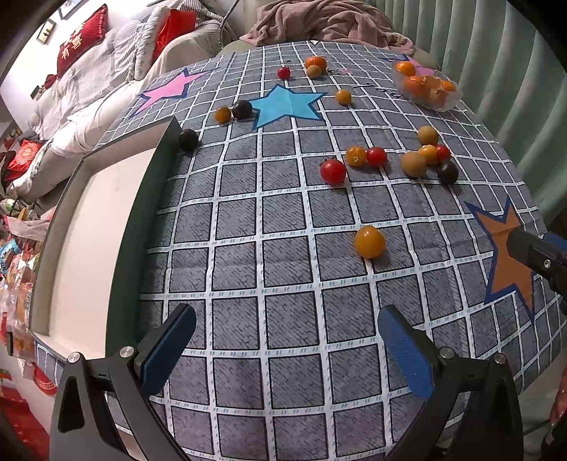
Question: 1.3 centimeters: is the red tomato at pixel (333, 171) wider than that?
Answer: yes

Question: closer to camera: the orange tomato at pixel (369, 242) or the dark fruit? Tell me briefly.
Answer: Looks like the orange tomato.

